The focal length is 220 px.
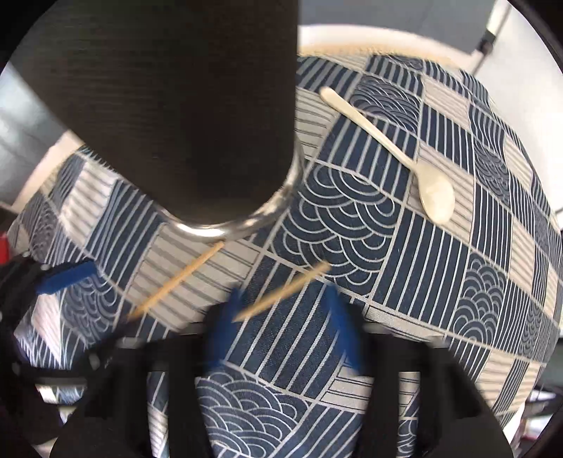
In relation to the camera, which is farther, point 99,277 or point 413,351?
point 99,277

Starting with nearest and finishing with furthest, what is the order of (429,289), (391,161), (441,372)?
(441,372)
(429,289)
(391,161)

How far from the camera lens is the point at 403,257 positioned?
0.130 meters

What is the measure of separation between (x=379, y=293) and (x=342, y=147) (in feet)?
0.355

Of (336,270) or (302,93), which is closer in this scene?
(336,270)

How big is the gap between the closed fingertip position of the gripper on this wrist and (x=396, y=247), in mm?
82

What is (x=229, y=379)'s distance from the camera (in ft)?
0.370

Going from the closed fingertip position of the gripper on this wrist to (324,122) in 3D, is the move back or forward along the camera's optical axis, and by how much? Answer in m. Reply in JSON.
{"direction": "forward", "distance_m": 0.028}

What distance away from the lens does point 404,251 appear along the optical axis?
0.131m

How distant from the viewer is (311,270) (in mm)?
129

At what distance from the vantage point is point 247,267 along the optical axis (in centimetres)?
13.0

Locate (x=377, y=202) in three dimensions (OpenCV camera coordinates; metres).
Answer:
(0.068, -0.023, 0.140)

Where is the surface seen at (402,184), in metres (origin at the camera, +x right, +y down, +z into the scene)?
(0.092, -0.038, 0.143)

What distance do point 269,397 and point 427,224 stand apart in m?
0.163

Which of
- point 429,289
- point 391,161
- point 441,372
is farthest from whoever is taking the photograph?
point 391,161

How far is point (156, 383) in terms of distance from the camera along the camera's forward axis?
0.108 meters

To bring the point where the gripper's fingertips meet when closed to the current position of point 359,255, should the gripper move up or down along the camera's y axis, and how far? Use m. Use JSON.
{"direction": "up", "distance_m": 0.023}

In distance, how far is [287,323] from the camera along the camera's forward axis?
122mm

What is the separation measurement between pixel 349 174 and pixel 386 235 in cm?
5.0

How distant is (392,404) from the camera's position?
4.8cm

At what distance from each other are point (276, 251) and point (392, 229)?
8.1 centimetres

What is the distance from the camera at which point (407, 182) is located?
0.470ft

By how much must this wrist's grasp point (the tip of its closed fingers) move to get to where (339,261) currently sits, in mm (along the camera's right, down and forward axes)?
(35, -20, 1)

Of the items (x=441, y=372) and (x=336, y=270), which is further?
(x=336, y=270)

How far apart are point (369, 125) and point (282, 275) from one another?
0.459 feet

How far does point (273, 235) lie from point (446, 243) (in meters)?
0.131

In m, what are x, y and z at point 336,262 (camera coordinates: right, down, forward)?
(0.035, 0.017, 0.130)
